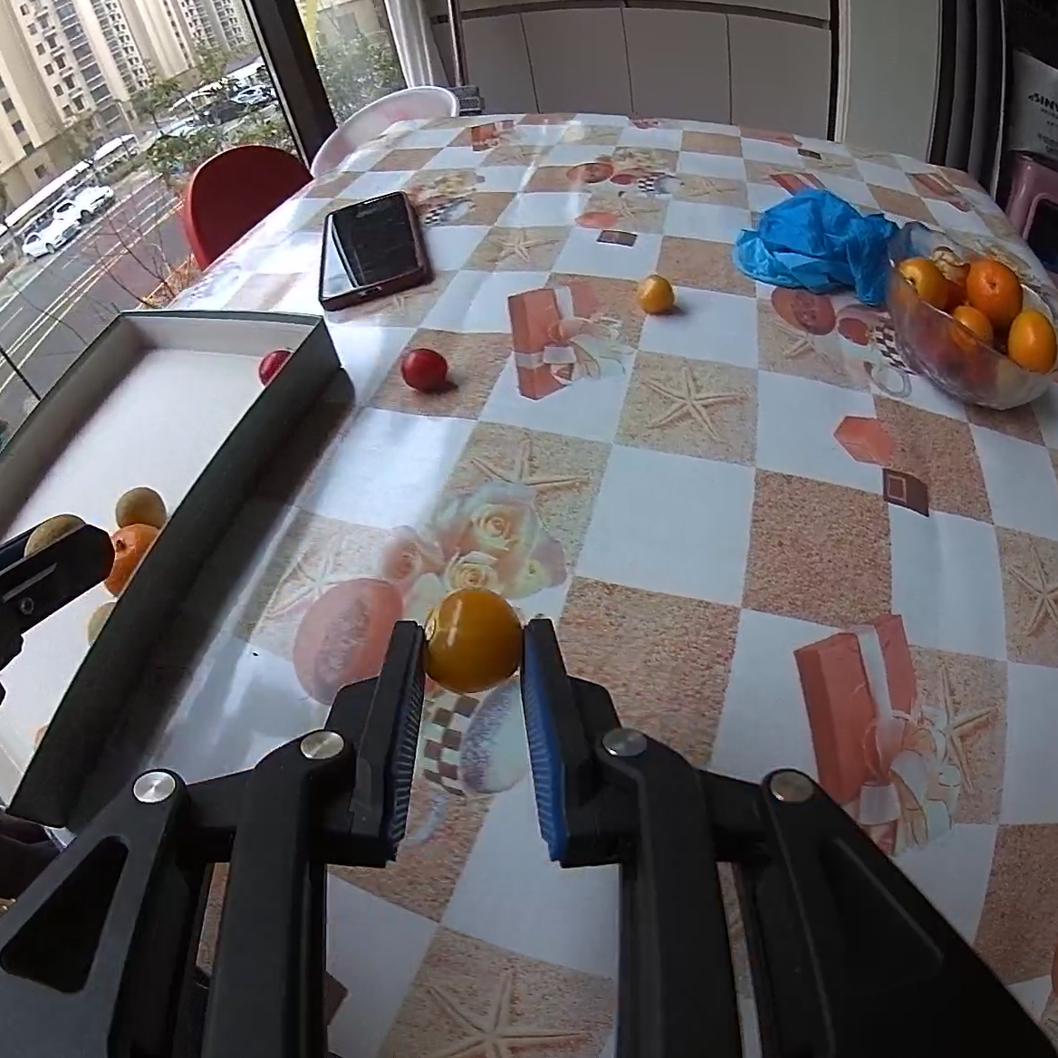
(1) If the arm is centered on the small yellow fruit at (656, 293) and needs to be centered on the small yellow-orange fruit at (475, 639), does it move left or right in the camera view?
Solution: Left.
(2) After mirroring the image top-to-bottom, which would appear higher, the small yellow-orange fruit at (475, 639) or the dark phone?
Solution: The small yellow-orange fruit.
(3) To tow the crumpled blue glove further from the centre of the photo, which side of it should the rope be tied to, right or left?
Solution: Right.
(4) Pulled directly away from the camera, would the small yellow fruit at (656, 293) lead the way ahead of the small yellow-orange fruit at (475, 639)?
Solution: Yes.
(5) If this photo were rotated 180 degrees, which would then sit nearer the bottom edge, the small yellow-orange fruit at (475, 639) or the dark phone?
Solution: The dark phone.
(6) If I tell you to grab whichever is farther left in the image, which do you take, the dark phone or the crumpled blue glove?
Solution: The dark phone.
